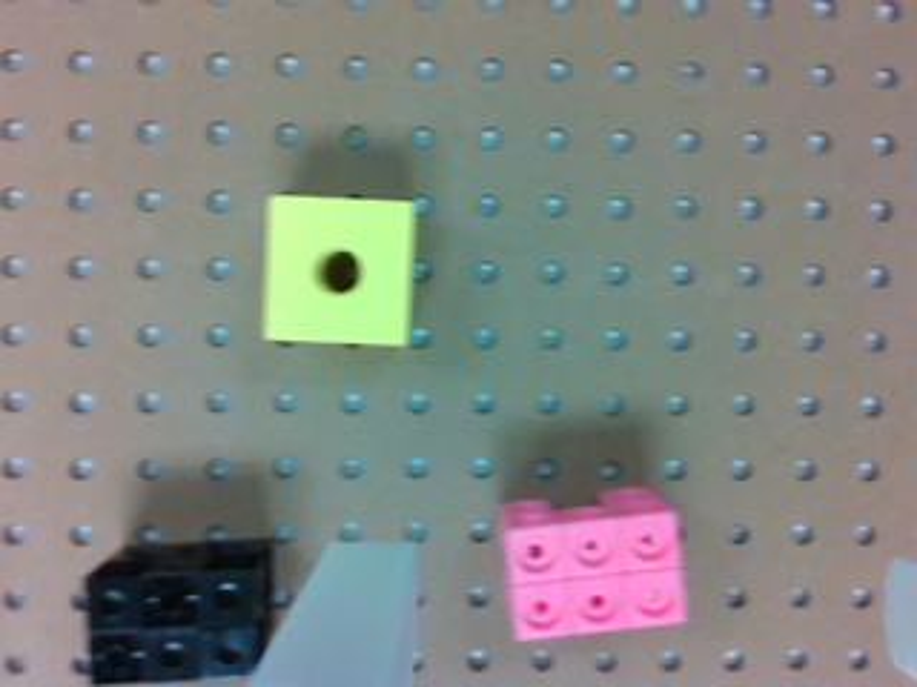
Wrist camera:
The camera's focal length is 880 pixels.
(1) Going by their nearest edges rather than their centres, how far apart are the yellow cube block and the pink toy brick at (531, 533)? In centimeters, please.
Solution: ~7.2 cm.
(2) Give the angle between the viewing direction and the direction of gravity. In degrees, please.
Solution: ~4 degrees.
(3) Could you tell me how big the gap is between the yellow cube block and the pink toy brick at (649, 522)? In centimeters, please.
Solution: ~9.4 cm.
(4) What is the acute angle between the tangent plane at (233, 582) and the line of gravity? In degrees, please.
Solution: ~88 degrees.
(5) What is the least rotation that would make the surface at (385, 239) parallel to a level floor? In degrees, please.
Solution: ~1 degree.
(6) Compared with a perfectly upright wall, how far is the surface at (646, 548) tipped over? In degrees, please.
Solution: ~82 degrees.
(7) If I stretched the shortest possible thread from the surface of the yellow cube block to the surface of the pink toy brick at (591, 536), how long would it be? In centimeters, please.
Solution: ~8.2 cm.
